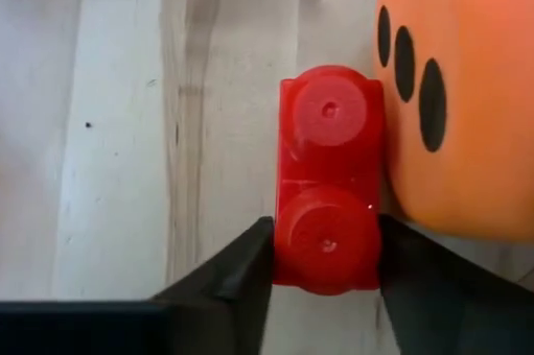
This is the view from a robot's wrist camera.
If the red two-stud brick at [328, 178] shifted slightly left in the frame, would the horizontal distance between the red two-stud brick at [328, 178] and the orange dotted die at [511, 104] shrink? No
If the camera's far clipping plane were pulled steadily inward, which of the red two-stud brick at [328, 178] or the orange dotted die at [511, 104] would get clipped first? The red two-stud brick
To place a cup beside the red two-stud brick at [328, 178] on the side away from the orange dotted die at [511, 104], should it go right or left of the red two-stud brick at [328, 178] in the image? Left
